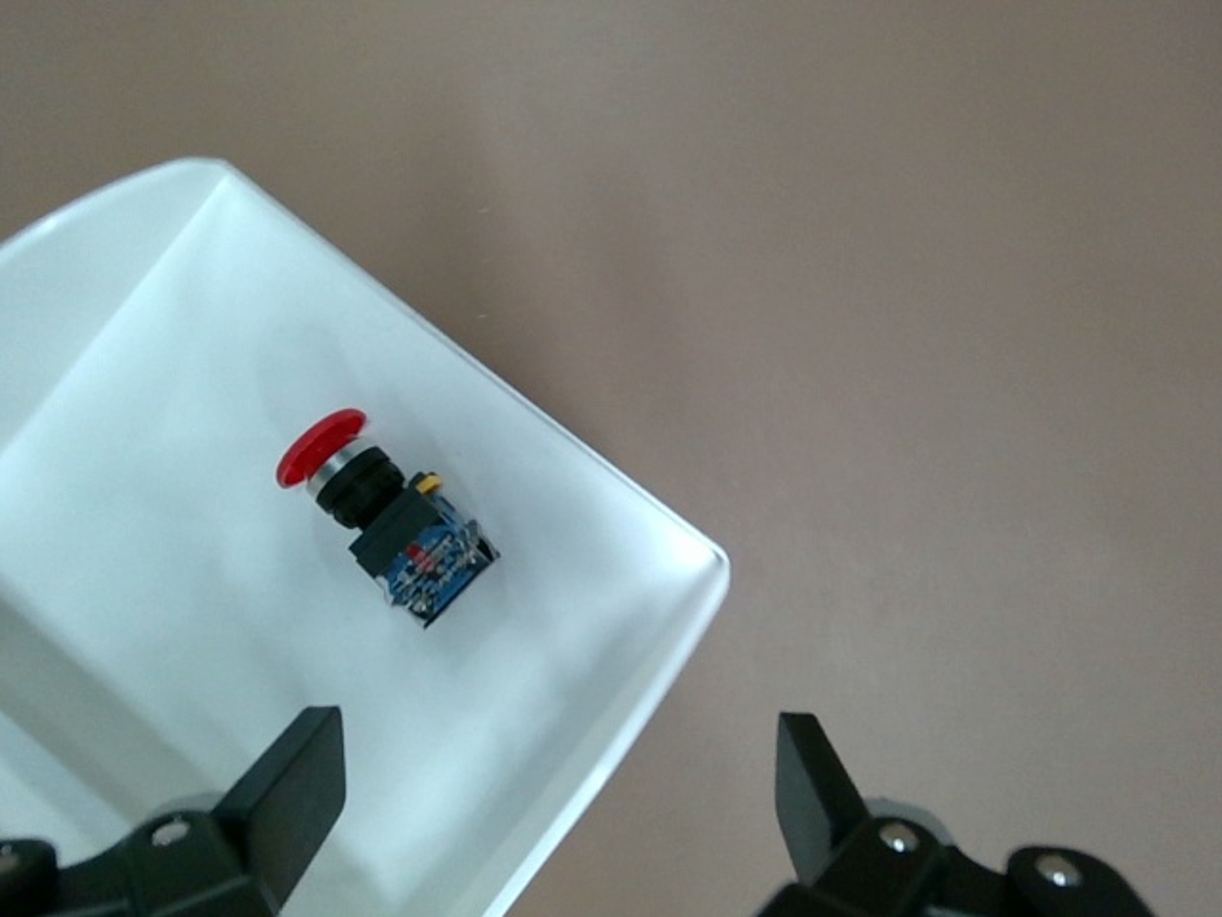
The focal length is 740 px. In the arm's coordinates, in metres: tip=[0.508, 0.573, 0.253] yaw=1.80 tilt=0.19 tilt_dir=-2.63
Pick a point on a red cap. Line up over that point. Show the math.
Red cap: at (337, 428)
Spot straight below the gripper: (600, 642)
Offset right in the picture ≈ -0.091 m
Offset up in the picture ≈ 0.079 m
Picture right, in the arm's axes = (cos(yaw), sin(yaw)) = (cos(1.80), sin(1.80)) = (-0.227, 0.974)
Picture up, in the arm's axes = (-sin(yaw), cos(yaw)) = (-0.974, -0.227)
Move = offset right · picture right + offset up · picture up = -0.091 · (-0.227, 0.974) + 0.079 · (-0.974, -0.227) = (-0.056, -0.107) m
New position = tip + move = (0.508, 0.573) + (-0.056, -0.107) = (0.452, 0.466) m
Distance to move = √((-0.056)² + (-0.107)²) = 0.121 m
Lined up to begin with (within 0.02 m)? 0.121 ≥ 0.02, so no
